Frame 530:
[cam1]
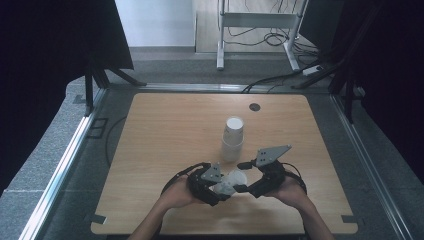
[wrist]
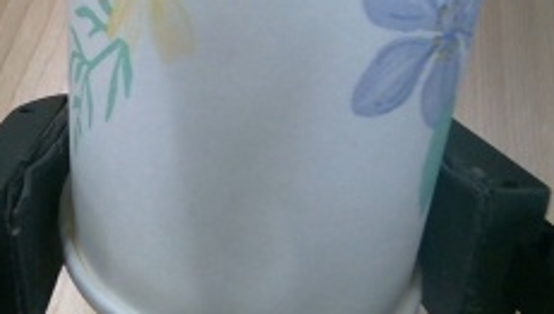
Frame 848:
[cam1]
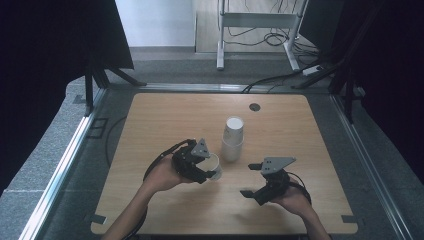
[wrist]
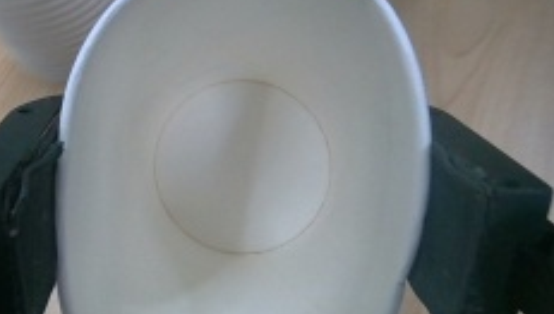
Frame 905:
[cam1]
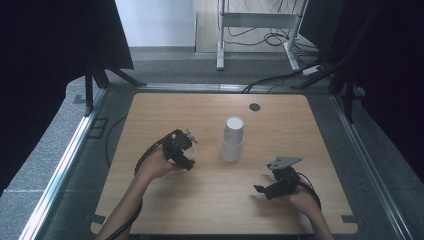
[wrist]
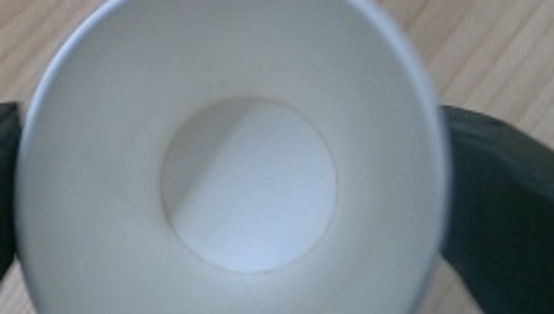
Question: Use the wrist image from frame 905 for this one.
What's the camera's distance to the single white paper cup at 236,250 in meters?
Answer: 0.151 meters

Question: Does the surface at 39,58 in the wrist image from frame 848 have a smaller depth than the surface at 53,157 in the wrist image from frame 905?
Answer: no

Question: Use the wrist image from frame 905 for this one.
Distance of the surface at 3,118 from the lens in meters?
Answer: 0.087 meters

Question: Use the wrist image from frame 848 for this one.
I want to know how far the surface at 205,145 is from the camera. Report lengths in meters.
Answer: 0.134 meters

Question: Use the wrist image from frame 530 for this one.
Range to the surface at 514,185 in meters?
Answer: 0.071 meters

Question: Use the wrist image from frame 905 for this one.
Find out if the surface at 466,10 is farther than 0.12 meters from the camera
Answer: yes

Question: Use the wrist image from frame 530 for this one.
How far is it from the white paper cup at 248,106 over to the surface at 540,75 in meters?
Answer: 0.182 meters

